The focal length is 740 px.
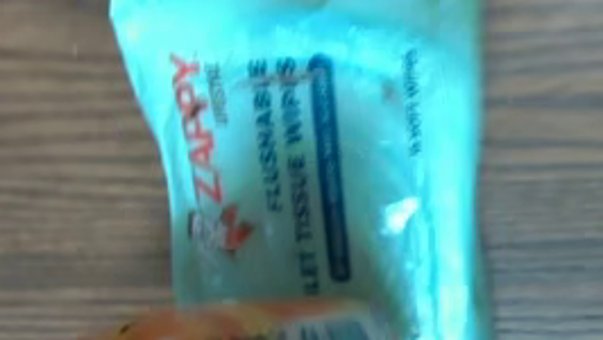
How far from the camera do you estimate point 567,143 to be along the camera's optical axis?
6.53 inches

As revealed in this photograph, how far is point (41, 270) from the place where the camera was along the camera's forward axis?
0.202 metres

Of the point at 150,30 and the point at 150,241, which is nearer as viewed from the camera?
the point at 150,30

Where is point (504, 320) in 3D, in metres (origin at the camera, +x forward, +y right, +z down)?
(0.180, 0.050, 0.037)

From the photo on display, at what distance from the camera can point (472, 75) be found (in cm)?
14.7

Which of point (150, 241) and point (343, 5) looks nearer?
point (343, 5)

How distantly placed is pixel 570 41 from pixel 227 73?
76 mm

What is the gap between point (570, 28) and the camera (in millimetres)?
159

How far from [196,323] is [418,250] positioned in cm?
5.6

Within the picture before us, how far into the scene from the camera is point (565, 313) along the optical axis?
17.6 cm

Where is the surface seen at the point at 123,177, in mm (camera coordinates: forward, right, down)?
(190, -44, 2)

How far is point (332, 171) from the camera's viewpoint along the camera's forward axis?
0.155m

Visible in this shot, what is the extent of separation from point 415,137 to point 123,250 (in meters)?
0.087

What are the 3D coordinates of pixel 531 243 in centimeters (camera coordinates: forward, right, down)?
(17.3, 5.5, 1.8)

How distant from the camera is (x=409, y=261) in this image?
0.518 ft

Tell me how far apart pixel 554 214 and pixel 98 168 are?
0.371 ft

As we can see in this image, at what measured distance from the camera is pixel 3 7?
0.185 meters

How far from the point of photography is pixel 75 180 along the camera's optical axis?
0.634 feet

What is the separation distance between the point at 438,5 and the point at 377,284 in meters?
0.061

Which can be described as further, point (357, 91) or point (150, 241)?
point (150, 241)

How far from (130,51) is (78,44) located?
3.2cm
